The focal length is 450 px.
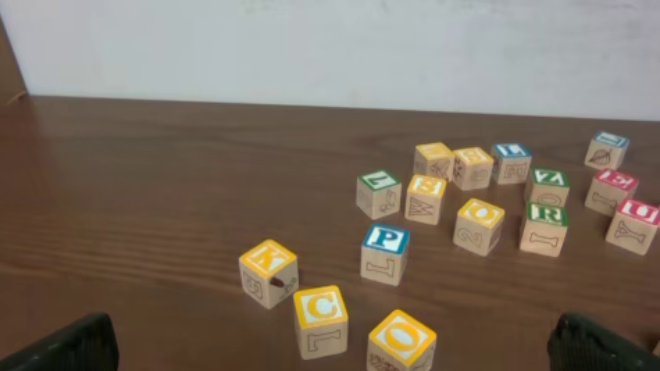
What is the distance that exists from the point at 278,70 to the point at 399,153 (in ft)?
0.708

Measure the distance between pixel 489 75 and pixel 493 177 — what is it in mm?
185

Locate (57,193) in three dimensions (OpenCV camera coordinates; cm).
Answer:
(-27.1, 0.8, 44.6)

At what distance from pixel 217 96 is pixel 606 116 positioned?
1.729 feet

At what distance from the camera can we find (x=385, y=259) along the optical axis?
32.5cm

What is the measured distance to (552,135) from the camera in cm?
54.5

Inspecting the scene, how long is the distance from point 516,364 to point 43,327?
311 mm

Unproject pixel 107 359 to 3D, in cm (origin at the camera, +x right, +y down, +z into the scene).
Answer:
(-4.6, 3.6, 9.4)

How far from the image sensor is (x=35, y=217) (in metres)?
0.412

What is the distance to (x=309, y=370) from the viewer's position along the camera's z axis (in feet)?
0.907

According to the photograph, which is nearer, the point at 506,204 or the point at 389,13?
the point at 506,204

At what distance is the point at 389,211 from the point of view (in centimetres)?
40.8

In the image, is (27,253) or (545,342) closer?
(545,342)

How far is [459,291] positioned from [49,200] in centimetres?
38.6

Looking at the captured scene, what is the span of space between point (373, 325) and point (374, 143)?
0.268 meters

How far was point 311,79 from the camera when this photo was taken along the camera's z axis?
0.612 meters

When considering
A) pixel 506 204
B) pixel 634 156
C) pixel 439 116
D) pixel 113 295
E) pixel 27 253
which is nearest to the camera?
pixel 113 295

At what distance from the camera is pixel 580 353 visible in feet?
0.271

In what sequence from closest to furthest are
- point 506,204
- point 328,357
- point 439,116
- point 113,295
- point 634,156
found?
point 328,357, point 113,295, point 506,204, point 634,156, point 439,116

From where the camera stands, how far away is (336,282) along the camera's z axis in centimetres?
34.0

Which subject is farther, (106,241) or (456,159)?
(456,159)

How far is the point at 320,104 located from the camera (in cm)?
62.9

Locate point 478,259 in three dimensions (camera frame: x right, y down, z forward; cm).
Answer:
(11.8, 5.9, 35.9)
